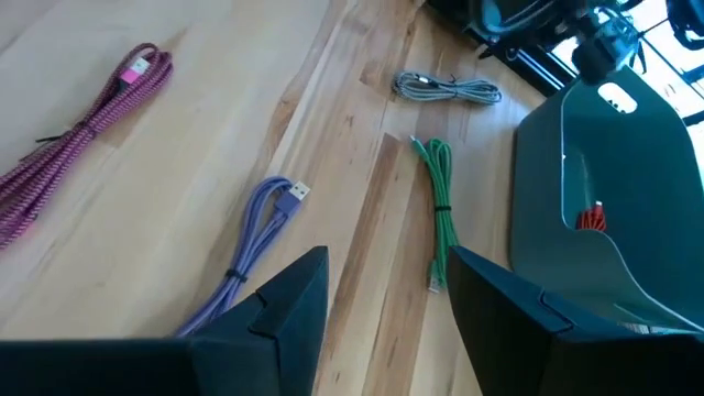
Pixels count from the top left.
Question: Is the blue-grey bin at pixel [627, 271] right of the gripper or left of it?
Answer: Right.

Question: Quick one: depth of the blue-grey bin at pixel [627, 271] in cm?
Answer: About 27.4 cm.

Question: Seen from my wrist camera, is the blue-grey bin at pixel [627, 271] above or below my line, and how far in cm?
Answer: 9.3 cm down.

